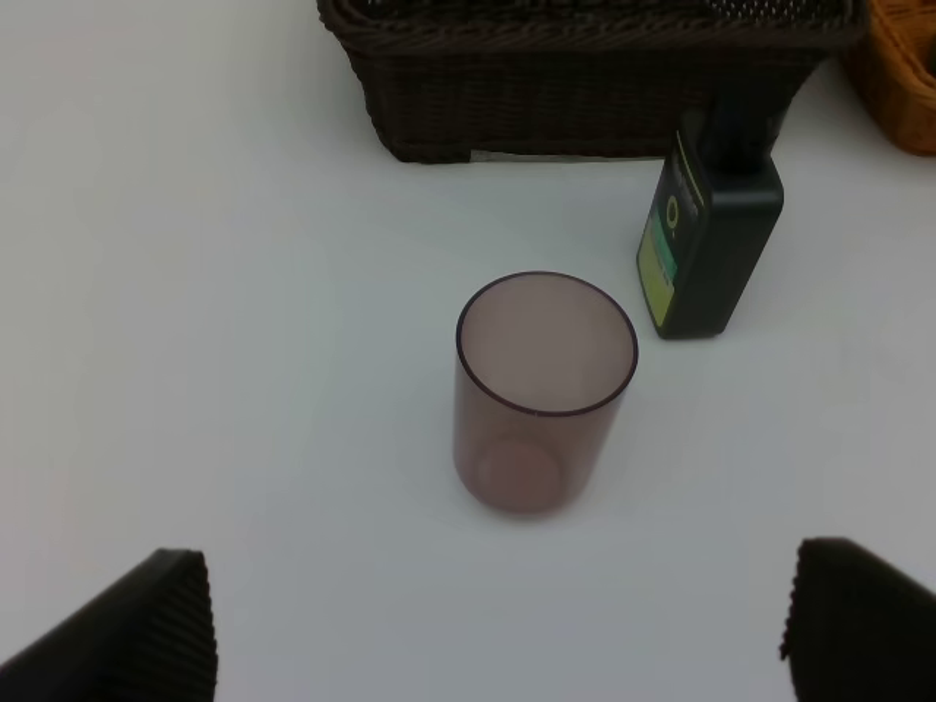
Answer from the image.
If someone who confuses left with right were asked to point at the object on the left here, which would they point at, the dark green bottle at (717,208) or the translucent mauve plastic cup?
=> the dark green bottle
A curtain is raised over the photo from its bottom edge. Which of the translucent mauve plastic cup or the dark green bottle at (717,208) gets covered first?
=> the translucent mauve plastic cup
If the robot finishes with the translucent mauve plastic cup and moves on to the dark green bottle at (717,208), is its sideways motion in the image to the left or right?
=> right
